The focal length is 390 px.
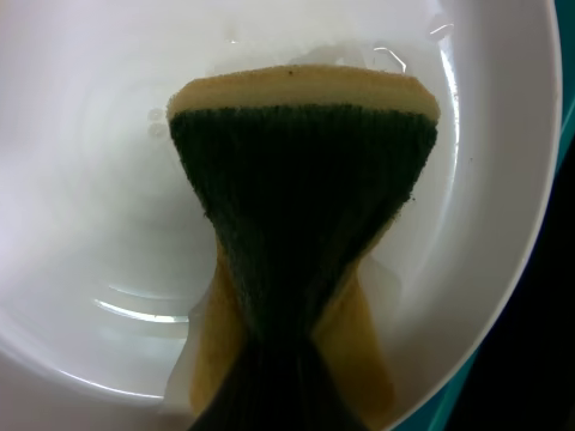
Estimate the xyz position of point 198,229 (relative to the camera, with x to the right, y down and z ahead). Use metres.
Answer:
(-0.025, 0.004, 0.108)

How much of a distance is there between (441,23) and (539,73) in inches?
1.04

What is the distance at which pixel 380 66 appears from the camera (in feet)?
0.329

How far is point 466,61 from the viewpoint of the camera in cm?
9.9

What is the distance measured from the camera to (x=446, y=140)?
103 mm

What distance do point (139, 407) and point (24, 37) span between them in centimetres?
10.8

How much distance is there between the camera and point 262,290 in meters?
0.078

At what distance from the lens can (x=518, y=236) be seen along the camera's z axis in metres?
0.092

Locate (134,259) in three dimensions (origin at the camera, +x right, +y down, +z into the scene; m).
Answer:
(-0.044, 0.012, 0.110)

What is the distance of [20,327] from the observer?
0.368 feet

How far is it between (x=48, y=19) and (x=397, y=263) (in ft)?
0.369

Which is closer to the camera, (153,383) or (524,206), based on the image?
(524,206)

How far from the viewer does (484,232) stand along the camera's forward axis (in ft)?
0.325

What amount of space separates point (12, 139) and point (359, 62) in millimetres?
96

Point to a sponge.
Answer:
[303, 205]

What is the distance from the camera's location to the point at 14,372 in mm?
111
